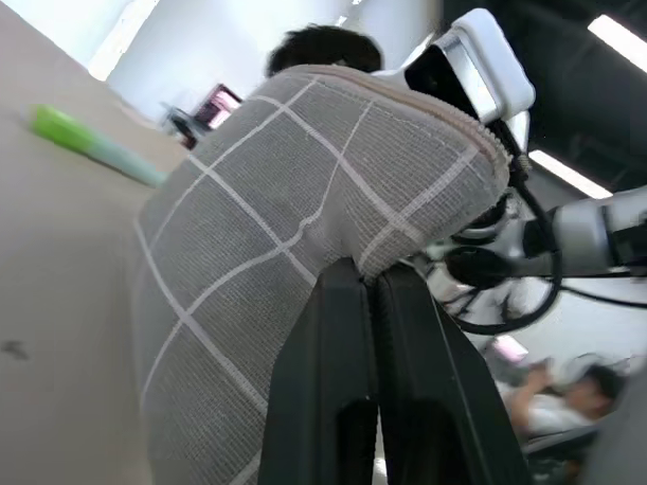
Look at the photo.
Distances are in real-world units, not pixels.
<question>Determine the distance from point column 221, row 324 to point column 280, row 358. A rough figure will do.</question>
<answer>approximately 0.05 m</answer>
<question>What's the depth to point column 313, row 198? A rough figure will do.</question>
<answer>approximately 0.12 m</answer>
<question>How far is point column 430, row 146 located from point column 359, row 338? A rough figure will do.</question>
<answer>approximately 0.05 m</answer>
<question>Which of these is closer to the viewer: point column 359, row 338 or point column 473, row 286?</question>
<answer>point column 359, row 338</answer>
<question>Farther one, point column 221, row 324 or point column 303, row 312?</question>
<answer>point column 221, row 324</answer>
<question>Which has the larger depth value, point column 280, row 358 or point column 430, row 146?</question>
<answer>point column 430, row 146</answer>
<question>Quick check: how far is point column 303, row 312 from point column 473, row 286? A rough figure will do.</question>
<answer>approximately 0.36 m</answer>
